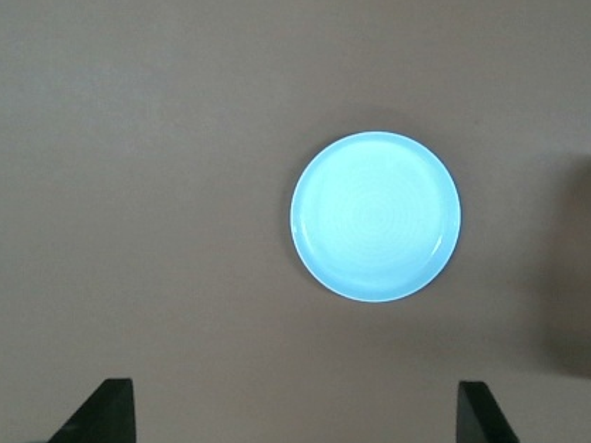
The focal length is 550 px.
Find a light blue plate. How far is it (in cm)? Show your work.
Pixel: (376, 204)
Endpoints: (290, 216), (460, 216)
Size in the image = 460 - 290 = 170 px
Real size ≈ 18.5 cm
Distance = focal length · real size / size in the image = 550 · 18.5 / 170 = 59.9 cm
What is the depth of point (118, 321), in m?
0.601
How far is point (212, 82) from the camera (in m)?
0.595
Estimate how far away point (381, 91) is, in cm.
60.6
